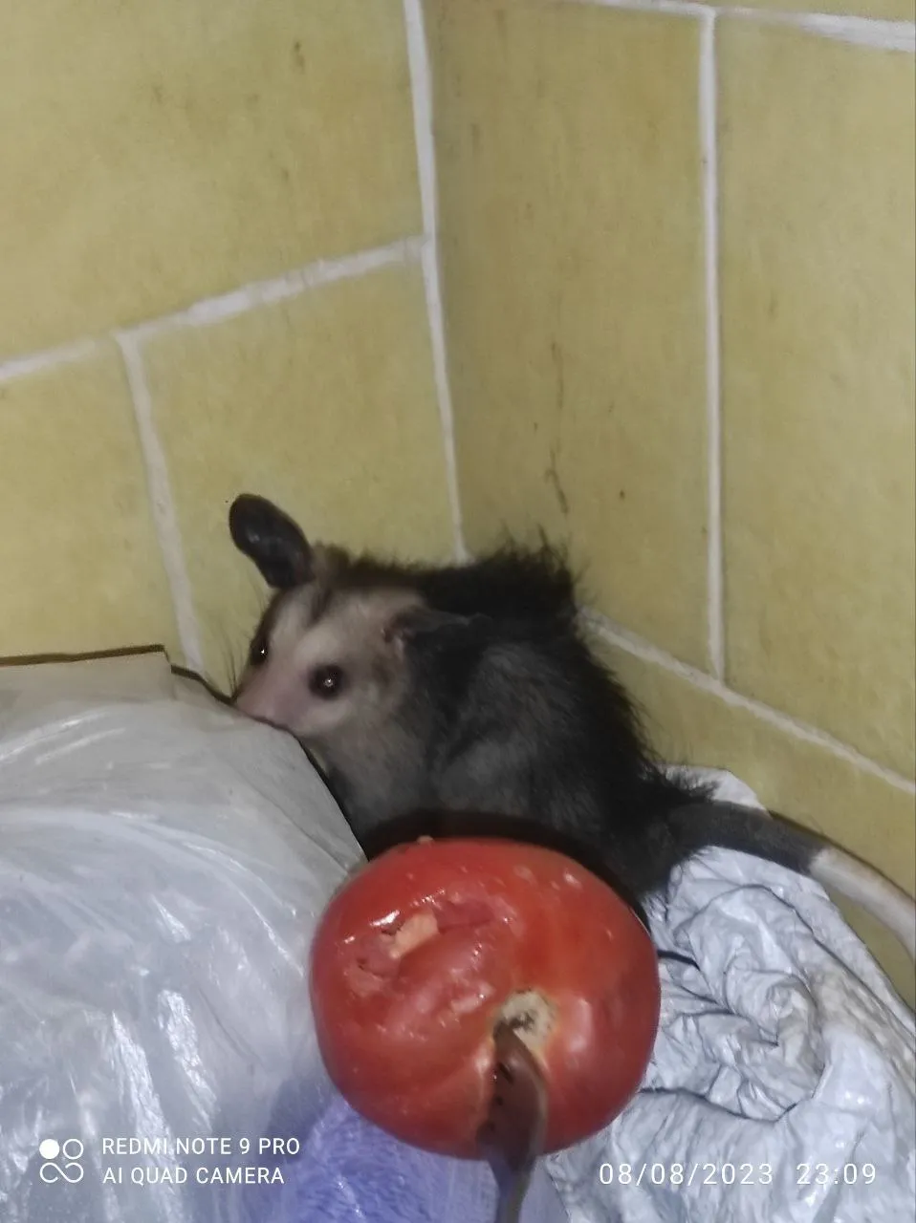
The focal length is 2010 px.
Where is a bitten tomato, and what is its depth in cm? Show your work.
Pixel: (476, 977)
Edge pixels: (313, 977), (658, 999)
Apparent span = sqrt((658 - 313)**2 + (999 - 977)**2) = 346 px
Real span ~ 7.3 cm
Distance = focal length * real span / apparent span = 2010 * 7.3 / 346 = 42.4 cm
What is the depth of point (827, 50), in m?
0.42
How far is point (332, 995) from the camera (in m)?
0.42
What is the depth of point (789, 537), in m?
0.48
